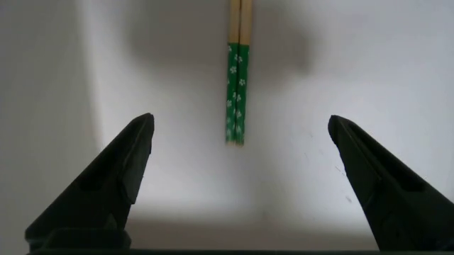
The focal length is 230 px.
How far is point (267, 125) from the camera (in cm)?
18.3
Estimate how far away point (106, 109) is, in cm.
18.1
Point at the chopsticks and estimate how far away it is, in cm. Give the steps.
Location: (237, 78)
Edges: (227, 71), (247, 72)
Apparent size = √((247 − 227)² + (72 − 71)²) = 20 px
Physical size ≈ 1.4 cm
Distance from the camera = focal length × physical size ÷ apparent size = 230 × 1.4 ÷ 20 = 16.1 cm
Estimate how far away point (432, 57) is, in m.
0.162
